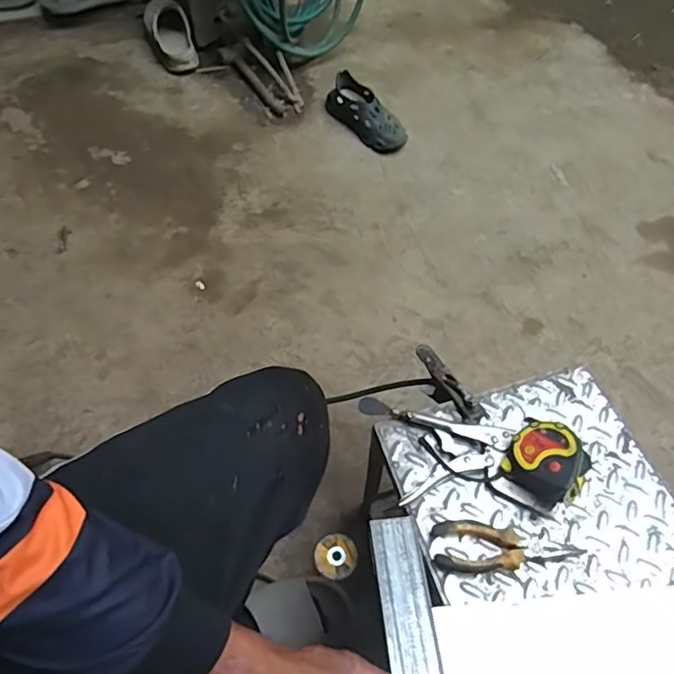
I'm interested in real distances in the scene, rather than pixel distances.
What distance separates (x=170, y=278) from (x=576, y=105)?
4.106 feet

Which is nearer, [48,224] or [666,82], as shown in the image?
[48,224]

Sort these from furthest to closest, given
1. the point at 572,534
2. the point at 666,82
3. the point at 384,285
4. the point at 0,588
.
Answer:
the point at 666,82 → the point at 384,285 → the point at 572,534 → the point at 0,588

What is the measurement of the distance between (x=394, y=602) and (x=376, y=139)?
3.931 feet

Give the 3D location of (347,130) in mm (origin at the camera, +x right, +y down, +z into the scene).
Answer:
(30, -566, 1514)

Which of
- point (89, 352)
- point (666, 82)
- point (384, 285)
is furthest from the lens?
point (666, 82)

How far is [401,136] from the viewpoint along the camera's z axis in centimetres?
145.9

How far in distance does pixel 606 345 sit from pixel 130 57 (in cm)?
147.4

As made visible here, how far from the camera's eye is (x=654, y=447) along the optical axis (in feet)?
3.312

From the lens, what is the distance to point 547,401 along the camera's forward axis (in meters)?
0.700

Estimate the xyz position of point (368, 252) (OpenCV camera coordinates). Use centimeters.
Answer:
(7.3, -19.2, 125.9)

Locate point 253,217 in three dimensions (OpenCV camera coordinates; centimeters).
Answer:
(-19.9, -28.4, 131.3)

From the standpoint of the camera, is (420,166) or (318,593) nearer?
(318,593)

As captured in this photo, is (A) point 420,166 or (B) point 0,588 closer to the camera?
(B) point 0,588

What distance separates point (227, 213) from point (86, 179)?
1.226 feet

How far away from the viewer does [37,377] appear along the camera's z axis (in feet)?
3.471

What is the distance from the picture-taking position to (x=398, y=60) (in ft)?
5.886

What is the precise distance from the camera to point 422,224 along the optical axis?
1314 millimetres

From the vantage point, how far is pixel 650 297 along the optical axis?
1194 mm

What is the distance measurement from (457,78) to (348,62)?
1.119 ft

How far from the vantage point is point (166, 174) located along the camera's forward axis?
1.369 meters

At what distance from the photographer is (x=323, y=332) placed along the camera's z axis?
112.8cm

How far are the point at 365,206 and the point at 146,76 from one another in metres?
0.766
